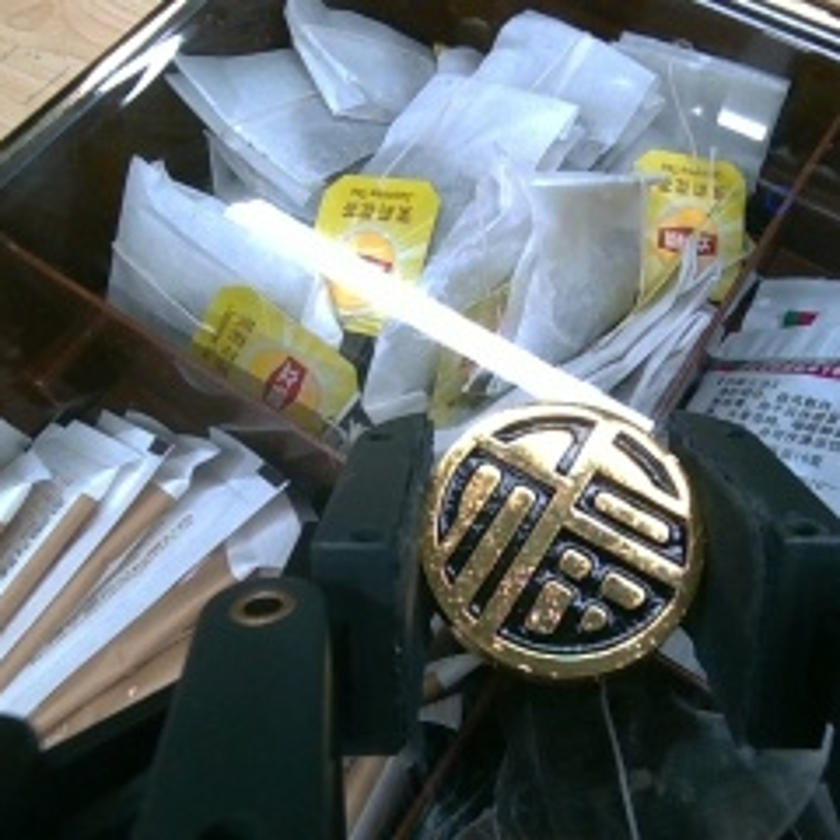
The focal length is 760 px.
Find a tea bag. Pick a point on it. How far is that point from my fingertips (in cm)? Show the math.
Where the fingertips would meet: pixel (545, 464), depth ≈ 11.2 cm
Tea bag: pixel (369, 64), depth ≈ 17.3 cm
Forward = object depth − fingertip depth = 17.3 − 11.2 = 6.1 cm
Right of the fingertips ≈ -3.5 cm
Down from the fingertips ≈ -8.7 cm
Total distance = √(forward² + right² + down²) = √(6.1² + (-3.5)² + (-8.7)²) = 11.2 cm
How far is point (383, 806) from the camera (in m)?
0.102
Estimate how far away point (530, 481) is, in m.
0.081
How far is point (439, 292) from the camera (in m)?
0.133
